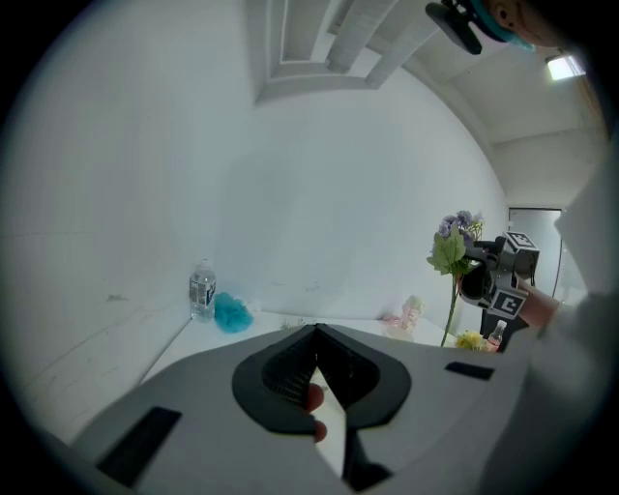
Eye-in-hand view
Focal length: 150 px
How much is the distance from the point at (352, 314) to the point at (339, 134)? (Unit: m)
0.808 meters or so.
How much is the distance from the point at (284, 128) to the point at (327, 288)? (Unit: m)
0.678 meters or so.
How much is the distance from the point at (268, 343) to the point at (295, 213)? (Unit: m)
0.494 meters or so.
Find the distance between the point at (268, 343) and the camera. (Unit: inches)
Somewhere near 2.9 inches.
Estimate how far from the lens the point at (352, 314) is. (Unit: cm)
64.1 centimeters from the camera.
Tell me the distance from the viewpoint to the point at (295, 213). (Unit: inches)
The depth is 20.8 inches.
